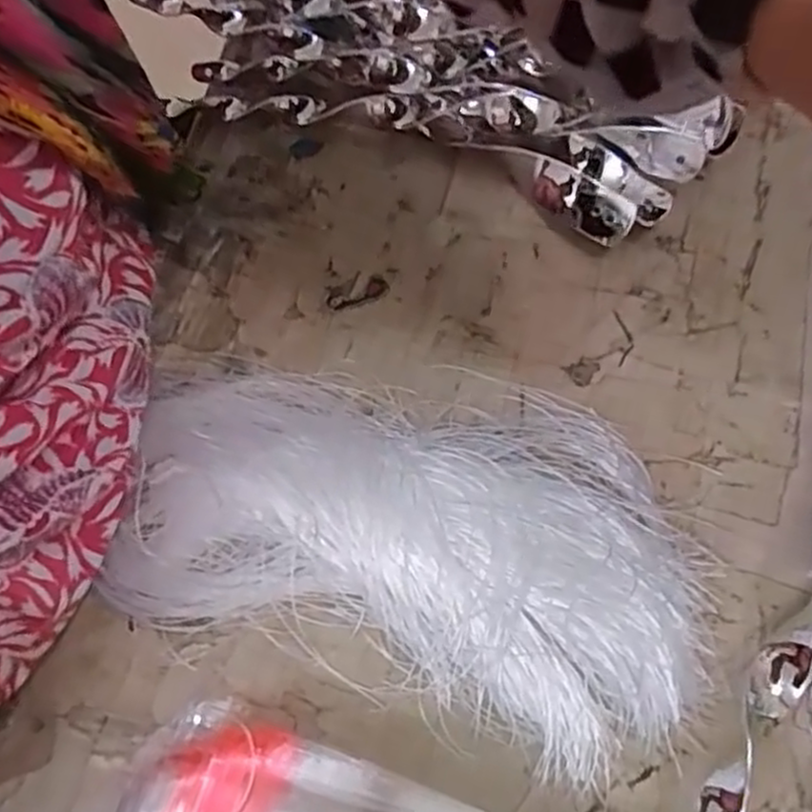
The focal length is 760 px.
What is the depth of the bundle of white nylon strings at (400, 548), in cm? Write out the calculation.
Edge pixels: (140, 431), (709, 653)
True span ≈ 25.4 cm
Apparent span = √((709 - 140)² + (653 - 431)²) = 611 px
Depth = focal length × true span / apparent span = 760 × 25.4 / 611 = 31.6 cm
